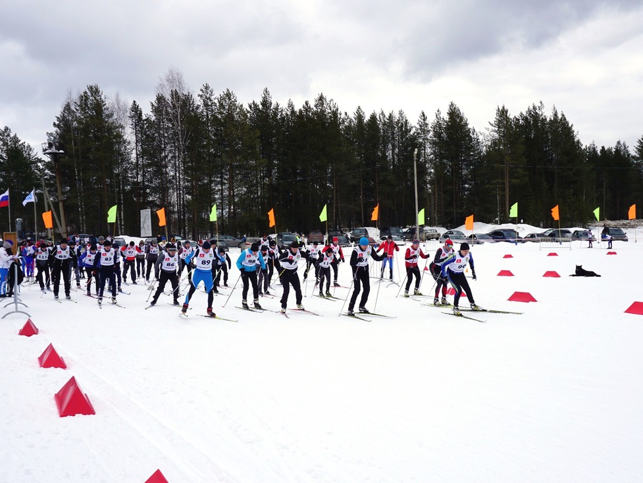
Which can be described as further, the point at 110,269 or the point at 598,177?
the point at 598,177

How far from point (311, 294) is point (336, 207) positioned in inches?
1562

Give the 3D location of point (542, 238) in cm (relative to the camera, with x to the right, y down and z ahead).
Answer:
(1847, -27, 3811)

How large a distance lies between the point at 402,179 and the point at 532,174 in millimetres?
18963

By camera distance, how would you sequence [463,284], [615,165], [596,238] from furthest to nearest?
1. [615,165]
2. [596,238]
3. [463,284]

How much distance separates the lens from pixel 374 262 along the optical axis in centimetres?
2345

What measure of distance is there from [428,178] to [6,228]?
58664mm

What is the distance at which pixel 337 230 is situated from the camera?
5072 cm

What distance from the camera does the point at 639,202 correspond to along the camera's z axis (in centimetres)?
8059

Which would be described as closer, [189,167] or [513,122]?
[189,167]

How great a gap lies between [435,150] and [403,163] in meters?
5.03

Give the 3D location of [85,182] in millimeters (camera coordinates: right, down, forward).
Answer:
(-25571, -6407, 48076)

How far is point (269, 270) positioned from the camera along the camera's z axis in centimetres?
1706

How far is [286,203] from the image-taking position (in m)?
55.7

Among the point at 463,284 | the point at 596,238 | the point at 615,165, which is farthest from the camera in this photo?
the point at 615,165

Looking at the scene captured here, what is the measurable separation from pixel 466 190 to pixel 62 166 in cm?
5090

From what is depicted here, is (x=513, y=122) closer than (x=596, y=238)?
No

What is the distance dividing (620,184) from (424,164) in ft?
132

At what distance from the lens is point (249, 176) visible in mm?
44550

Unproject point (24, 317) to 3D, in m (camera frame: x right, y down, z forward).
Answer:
(-7.12, 1.83, 10.62)

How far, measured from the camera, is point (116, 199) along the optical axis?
48008 millimetres

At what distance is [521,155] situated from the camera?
192 feet

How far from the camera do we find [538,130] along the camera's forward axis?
215 ft
